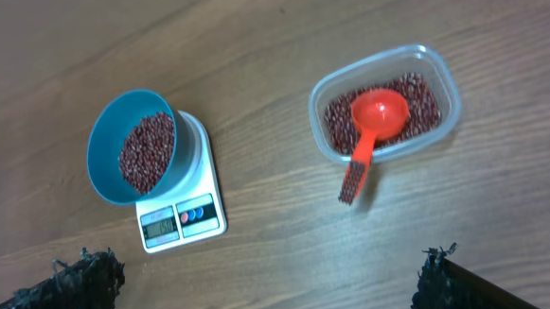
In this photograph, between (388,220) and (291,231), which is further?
(291,231)

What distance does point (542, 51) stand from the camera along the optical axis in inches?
14.41

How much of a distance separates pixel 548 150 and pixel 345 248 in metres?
0.256

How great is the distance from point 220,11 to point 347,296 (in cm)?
51.3

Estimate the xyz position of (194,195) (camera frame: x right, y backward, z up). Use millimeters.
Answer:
(-124, -474, -63)

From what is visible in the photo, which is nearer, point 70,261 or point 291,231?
point 291,231

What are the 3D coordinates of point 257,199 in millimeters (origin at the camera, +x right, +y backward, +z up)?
(-25, -458, -68)

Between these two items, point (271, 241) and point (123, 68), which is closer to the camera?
point (271, 241)

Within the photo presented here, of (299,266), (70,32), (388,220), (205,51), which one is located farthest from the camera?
(70,32)

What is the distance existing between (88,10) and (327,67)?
0.457 m

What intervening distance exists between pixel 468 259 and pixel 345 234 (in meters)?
0.141

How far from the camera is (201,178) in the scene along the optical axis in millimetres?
475

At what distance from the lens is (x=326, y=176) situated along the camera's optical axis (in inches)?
16.87

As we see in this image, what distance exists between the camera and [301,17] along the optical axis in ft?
1.627

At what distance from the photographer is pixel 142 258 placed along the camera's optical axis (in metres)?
0.512

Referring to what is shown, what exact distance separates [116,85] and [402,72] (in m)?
0.539

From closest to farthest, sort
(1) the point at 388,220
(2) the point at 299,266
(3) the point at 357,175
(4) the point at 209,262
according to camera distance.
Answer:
1. (3) the point at 357,175
2. (1) the point at 388,220
3. (2) the point at 299,266
4. (4) the point at 209,262

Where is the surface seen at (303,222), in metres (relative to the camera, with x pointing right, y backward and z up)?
(0.040, -0.427, -0.095)

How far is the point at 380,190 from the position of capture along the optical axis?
39.9 centimetres

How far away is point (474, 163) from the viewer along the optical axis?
1.203ft

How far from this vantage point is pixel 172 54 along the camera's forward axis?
1.913ft

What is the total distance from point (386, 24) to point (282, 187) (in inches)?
11.03

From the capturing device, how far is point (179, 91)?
558mm
